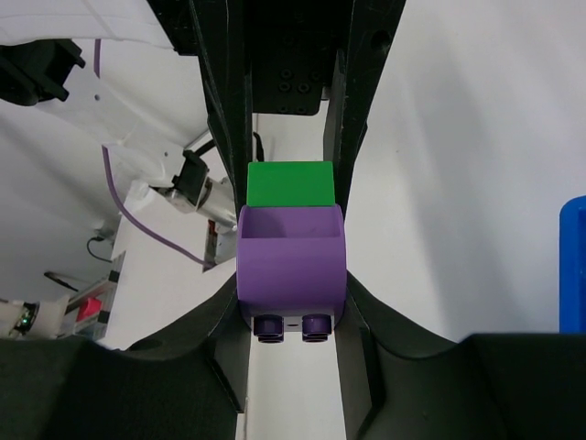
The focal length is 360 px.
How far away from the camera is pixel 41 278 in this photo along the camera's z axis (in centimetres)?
166.6

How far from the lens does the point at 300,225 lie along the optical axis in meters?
0.12

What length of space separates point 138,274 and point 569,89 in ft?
2.85

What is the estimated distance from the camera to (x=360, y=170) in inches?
20.06

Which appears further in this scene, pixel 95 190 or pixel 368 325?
pixel 95 190

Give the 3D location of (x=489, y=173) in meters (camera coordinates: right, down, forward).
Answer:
(0.200, -0.054, 0.378)

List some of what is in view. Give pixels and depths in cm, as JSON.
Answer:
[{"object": "purple brick", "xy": [291, 261], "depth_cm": 10.5}, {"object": "green brick", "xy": [290, 183], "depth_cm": 13.2}]

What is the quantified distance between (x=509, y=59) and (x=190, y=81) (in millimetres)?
681

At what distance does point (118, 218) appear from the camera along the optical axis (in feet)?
4.47

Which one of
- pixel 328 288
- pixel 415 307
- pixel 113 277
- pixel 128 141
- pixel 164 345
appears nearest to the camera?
pixel 164 345

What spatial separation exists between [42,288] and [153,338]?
6.845 ft

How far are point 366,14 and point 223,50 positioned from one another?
2.16 inches

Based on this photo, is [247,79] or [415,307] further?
[415,307]

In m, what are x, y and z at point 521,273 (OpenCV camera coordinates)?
(0.200, 0.044, 0.321)

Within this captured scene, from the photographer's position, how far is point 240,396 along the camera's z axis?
0.10 meters

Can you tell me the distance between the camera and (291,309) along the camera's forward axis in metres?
0.11

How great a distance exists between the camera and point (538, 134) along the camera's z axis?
359 mm

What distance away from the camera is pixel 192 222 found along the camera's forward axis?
775mm
